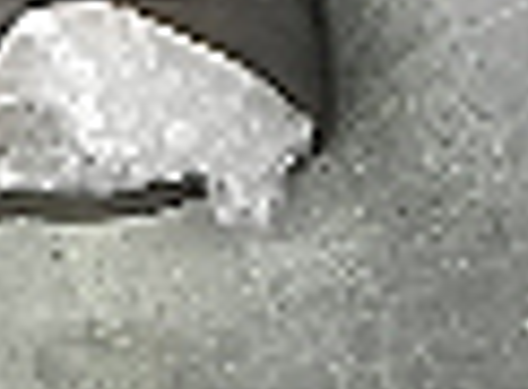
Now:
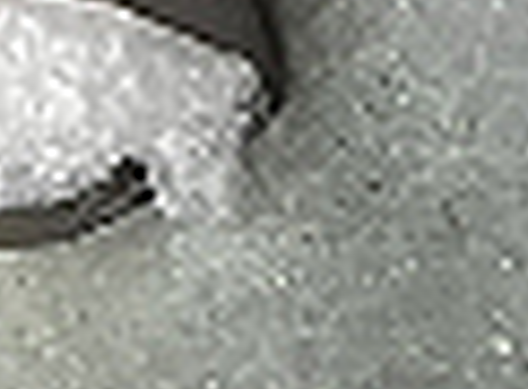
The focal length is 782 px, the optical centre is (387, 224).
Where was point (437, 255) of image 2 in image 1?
[483, 254]
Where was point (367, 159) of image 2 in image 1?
[430, 177]
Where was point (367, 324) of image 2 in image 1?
[422, 311]
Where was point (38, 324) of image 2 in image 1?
[110, 317]
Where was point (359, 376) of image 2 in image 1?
[411, 354]
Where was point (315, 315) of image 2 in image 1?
[376, 304]
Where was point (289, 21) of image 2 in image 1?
[371, 69]
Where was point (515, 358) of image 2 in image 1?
out of view
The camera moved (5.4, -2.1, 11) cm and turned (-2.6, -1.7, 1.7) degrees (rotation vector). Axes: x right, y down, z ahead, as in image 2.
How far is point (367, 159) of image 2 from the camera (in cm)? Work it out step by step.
In image 1: (430, 177)
Lens distortion: small
Corrected for the turn = (430, 177) rotated by (2.6, 1.7, -1.7) degrees = (452, 140)
Disparity in x = 452 − 367 = 85 px
Pixels from centre = 452 − 387 = 65 px
Depth = (focal length × move right − pixels from centre × move ahead) / disparity = (782 × 5.4 − 65 × 11) / 85 = (4222.8 − 715) / 85 = 3507.8 / 85 = 41.3 cm
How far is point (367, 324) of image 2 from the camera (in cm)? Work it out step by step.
In image 1: (422, 311)
Lens distortion: small
Corrected for the turn = (422, 311) rotated by (2.6, 1.7, -1.7) degrees = (447, 274)
Disparity in x = 447 − 367 = 80 px
Pixels from centre = 447 − 387 = 60 px
Depth = (focal length × move right − pixels from centre × move ahead) / disparity = (782 × 5.4 − 60 × 11) / 80 = (4222.8 − 660) / 80 = 3562.8 / 80 = 44.5 cm
